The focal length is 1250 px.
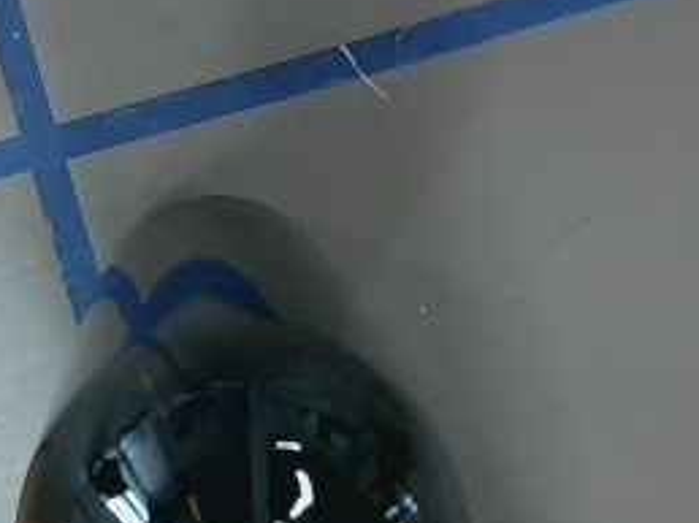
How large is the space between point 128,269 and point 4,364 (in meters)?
0.057

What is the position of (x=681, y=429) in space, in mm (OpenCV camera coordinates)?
(97, 50, 390)

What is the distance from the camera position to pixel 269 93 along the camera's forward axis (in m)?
0.355

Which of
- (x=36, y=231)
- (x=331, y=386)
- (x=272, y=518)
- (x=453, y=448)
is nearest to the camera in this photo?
(x=272, y=518)

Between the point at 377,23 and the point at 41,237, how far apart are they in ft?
0.372

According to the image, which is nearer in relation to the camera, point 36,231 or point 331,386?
point 331,386

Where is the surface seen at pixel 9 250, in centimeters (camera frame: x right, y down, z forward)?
(-9.8, -0.3, 35.5)

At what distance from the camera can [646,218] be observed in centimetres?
37.6

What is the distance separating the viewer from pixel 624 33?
1.194 feet

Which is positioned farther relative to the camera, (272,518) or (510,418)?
(510,418)

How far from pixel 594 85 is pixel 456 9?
4.5cm

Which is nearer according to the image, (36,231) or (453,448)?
(36,231)

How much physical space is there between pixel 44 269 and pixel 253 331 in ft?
0.533

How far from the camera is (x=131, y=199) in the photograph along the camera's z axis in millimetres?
356

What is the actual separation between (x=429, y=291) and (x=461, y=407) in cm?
3.7

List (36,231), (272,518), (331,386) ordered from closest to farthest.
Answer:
1. (272,518)
2. (331,386)
3. (36,231)

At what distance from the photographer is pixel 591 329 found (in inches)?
14.99

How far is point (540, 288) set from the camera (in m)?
0.376

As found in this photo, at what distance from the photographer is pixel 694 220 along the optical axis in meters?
0.378

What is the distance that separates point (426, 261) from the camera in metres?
0.371

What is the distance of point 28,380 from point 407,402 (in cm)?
18.7

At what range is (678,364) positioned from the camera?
1.267 ft

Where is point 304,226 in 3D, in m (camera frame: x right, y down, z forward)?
(-0.013, -0.010, 0.364)
